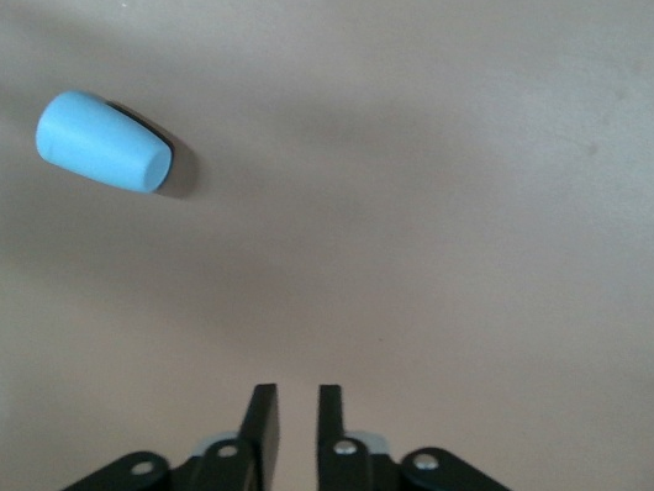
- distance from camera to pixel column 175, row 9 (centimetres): 46.0
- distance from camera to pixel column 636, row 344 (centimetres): 41.7
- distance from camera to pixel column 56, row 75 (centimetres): 51.4
